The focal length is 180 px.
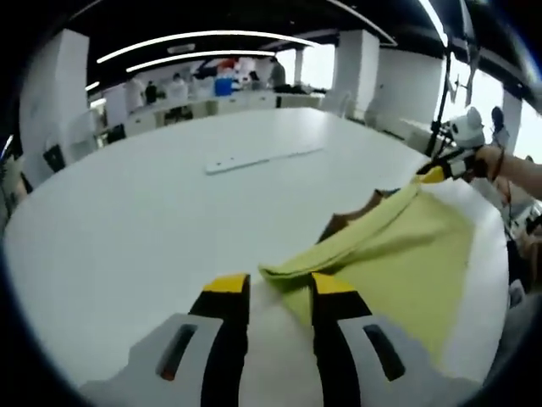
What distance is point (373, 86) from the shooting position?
3.365m

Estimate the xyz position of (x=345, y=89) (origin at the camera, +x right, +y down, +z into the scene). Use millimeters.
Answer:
(1733, -2784, 3704)

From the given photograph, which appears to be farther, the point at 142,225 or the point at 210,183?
the point at 210,183

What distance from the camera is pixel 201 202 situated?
251 mm

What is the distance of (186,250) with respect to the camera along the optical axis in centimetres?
18.0

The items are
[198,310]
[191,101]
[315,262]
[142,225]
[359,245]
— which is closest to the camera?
[198,310]

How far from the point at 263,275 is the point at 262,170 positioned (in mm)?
214

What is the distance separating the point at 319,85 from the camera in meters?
4.623

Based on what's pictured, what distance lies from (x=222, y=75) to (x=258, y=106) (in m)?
4.377

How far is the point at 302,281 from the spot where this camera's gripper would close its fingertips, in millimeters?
44

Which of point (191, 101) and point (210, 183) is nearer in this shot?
point (210, 183)

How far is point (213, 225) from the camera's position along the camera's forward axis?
21.4cm

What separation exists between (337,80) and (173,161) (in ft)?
16.358

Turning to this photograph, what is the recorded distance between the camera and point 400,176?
34.8 cm

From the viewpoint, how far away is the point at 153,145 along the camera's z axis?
471 millimetres

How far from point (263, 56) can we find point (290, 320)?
723.3 centimetres

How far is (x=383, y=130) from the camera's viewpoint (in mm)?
3864

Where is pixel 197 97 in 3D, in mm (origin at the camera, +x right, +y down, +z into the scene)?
(-991, -1257, 1815)

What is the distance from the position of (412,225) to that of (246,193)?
25.7 centimetres

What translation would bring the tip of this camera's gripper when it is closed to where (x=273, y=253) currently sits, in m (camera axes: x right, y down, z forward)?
(-0.001, 0.007, 0.061)

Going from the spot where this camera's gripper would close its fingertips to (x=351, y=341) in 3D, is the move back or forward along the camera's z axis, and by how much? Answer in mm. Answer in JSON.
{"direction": "back", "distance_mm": 77}

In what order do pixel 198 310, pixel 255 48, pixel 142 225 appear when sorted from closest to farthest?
pixel 198 310 → pixel 142 225 → pixel 255 48

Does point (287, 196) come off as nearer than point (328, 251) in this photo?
No

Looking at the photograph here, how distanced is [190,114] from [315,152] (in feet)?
15.581

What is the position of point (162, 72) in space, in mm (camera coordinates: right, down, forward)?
(-4000, -4390, 4063)

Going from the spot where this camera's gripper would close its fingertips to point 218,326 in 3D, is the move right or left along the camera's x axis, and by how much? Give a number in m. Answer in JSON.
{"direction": "left", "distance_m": 0.022}

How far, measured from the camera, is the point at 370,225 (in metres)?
0.201
